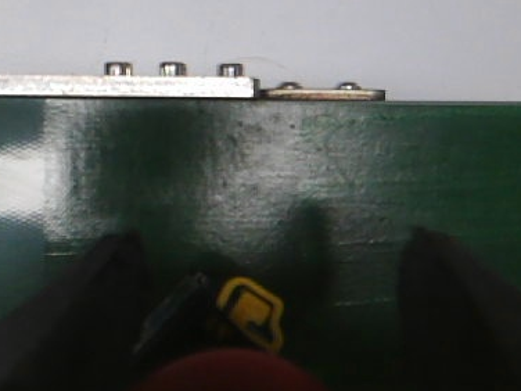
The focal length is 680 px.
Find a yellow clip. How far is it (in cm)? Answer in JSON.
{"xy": [247, 304], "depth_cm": 16.4}
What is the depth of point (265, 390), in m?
0.102
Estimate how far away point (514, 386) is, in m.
0.082
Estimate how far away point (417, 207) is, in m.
0.172
